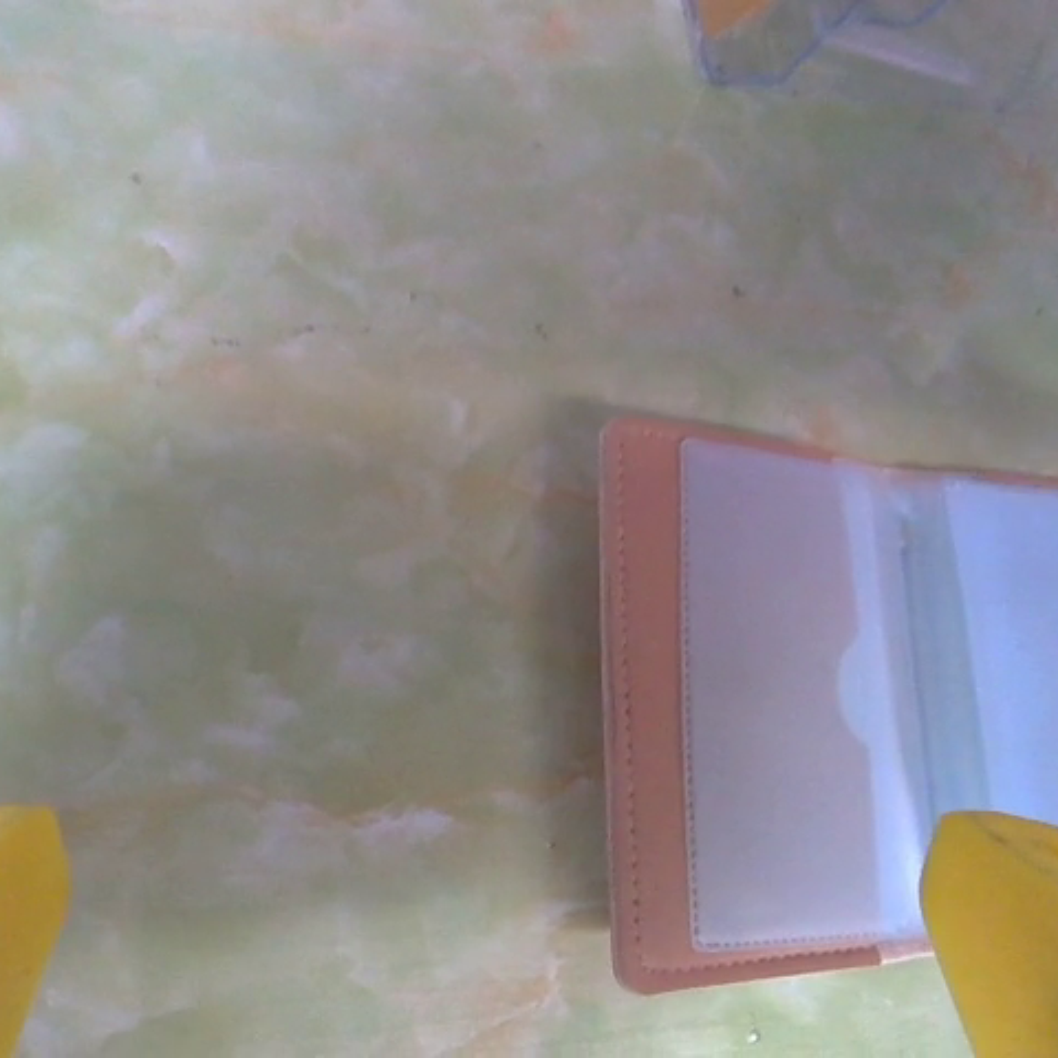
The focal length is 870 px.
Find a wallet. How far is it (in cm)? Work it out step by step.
Pixel: (858, 651)
Edges: (892, 465), (900, 955)
Span in pixels = √((900 − 892)² + (955 − 465)²) = 490 px
Real span ≈ 10.6 cm
Depth = focal length × real span / span in pixels = 870 × 10.6 / 490 = 18.8 cm
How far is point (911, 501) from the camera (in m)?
0.200
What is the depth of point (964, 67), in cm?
24.8
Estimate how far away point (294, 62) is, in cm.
19.4
